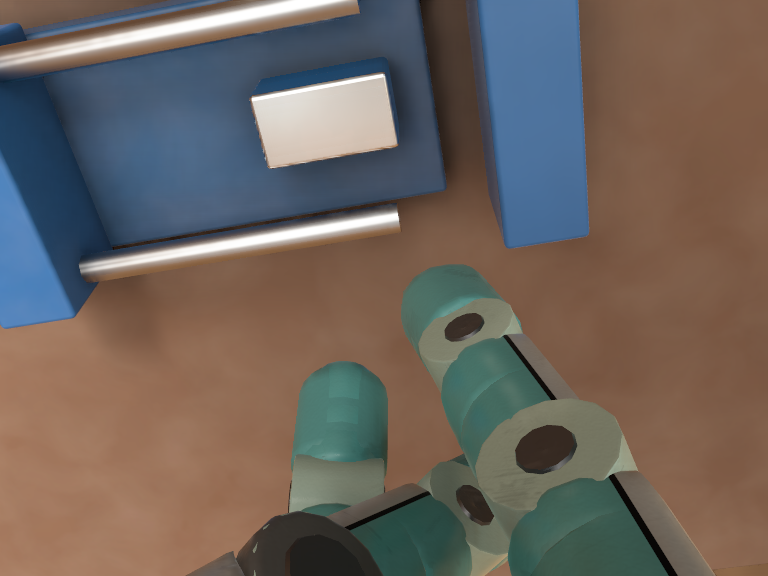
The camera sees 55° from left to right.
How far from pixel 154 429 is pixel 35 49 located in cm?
21.7

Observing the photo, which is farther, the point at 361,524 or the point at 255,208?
the point at 255,208

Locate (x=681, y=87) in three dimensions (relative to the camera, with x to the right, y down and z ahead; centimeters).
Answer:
(12.3, -8.3, 30.4)

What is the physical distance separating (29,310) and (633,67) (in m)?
0.255

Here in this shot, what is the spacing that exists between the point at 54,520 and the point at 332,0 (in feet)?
1.142

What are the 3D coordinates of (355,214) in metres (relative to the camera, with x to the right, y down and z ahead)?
(-0.011, -0.028, 0.276)

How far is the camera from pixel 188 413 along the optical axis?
0.390 m

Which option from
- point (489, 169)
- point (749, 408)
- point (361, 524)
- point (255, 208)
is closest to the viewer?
point (361, 524)

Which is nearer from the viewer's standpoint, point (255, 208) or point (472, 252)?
point (255, 208)

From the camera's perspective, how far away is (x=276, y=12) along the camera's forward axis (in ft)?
0.777

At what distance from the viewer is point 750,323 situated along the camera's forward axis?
0.361m

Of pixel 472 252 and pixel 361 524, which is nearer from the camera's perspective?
pixel 361 524

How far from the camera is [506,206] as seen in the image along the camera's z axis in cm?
25.2

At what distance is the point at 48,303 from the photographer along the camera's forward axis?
10.73 inches

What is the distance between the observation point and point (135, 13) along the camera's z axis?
27.0cm

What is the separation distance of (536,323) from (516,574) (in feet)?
0.954

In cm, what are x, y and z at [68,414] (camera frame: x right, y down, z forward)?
(-16.8, 6.7, 39.1)

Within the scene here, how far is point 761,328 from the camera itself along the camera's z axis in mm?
362

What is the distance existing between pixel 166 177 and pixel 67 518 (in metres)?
0.241

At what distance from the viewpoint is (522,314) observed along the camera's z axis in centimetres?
35.9

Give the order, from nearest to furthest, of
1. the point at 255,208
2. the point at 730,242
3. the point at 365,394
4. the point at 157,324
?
the point at 365,394 < the point at 255,208 < the point at 730,242 < the point at 157,324

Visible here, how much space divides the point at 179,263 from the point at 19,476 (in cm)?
21.5

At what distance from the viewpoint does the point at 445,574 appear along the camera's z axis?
0.309 ft
